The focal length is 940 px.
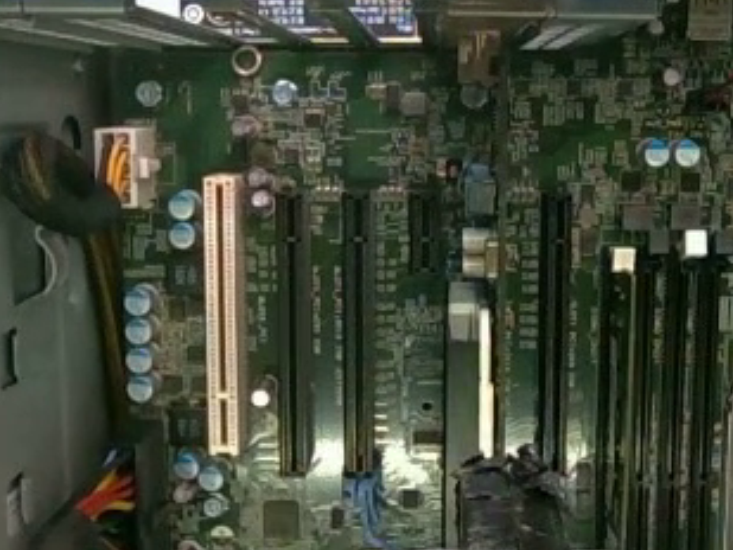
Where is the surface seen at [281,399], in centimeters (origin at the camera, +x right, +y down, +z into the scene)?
(-2.6, 3.9, 30.2)

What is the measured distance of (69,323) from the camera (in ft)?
0.931

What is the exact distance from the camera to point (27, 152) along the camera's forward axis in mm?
236

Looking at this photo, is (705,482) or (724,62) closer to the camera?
(724,62)

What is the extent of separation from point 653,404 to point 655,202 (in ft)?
0.212

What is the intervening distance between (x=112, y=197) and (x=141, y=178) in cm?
2.1

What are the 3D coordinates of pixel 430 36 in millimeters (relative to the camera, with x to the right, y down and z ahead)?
(17, -64, 248)

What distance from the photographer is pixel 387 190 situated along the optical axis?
0.951 feet

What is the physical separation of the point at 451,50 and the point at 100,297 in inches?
5.16

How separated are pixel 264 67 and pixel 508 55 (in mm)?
75

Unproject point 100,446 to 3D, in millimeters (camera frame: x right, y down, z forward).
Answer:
(-81, 53, 302)

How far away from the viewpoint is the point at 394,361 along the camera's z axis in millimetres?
300

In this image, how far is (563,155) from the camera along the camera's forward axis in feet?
0.933

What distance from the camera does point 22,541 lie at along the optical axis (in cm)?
25.8

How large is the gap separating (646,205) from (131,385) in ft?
0.554

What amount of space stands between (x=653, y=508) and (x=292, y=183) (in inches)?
6.11

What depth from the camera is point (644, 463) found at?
0.297 meters

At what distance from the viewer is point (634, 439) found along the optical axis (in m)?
0.296

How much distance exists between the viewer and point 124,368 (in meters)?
0.304
